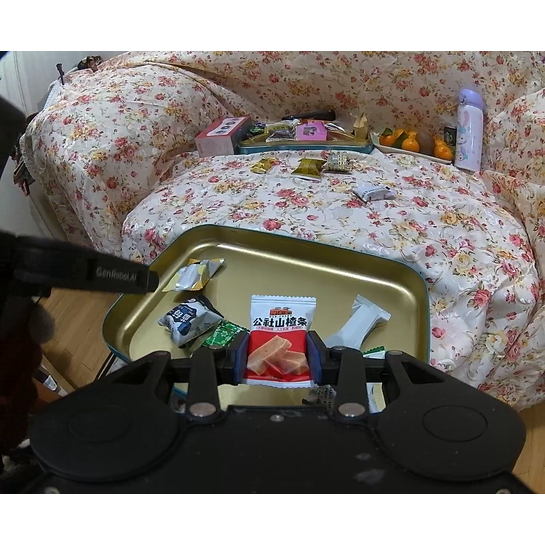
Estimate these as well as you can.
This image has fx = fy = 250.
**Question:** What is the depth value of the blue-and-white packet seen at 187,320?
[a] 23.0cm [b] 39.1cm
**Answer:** a

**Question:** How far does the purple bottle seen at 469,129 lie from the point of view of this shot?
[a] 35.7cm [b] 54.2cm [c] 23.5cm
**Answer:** a

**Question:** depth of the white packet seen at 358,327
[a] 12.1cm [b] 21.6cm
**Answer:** b

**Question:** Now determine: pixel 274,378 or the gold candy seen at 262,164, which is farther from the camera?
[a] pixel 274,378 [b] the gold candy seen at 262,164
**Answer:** b

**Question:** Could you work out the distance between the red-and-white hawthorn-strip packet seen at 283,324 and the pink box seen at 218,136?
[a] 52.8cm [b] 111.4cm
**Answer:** a

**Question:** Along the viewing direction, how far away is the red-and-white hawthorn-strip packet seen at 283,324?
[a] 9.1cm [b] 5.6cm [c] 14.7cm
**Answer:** c

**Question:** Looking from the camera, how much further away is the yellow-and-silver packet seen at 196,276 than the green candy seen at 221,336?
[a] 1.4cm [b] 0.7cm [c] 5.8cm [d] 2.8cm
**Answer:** c

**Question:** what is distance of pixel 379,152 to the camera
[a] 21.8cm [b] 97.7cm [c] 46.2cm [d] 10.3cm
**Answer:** c

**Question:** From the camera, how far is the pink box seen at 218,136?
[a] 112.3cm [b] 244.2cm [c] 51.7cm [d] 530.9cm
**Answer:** c

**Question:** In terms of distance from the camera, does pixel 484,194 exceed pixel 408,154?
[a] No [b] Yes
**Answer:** a

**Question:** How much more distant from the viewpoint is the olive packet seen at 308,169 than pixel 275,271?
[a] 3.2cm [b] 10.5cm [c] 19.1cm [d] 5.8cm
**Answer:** b

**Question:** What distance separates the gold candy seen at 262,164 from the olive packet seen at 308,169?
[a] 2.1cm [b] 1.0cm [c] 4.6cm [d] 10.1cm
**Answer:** d

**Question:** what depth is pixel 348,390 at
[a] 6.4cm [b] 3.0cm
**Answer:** a

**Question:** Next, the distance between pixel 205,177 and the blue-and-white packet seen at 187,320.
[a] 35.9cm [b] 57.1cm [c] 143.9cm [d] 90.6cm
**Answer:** a

